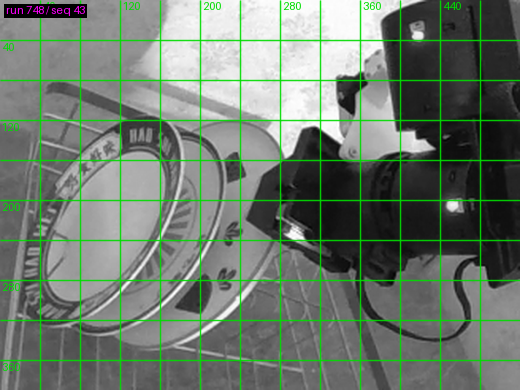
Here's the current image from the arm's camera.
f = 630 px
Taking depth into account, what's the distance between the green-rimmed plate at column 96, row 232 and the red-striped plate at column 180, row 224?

7.6 cm

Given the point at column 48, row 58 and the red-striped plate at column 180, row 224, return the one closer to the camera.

The red-striped plate at column 180, row 224

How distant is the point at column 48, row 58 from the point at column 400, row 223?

41.1 cm

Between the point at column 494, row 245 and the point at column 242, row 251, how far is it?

19.5 cm

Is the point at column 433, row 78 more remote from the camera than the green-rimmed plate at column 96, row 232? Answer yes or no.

No

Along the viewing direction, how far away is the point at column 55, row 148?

59.4 cm

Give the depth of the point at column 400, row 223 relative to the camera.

32.3 cm

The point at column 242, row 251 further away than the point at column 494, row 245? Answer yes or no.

Yes

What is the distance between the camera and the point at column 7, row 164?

59.4 cm

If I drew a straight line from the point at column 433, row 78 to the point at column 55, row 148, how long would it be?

40.8 cm

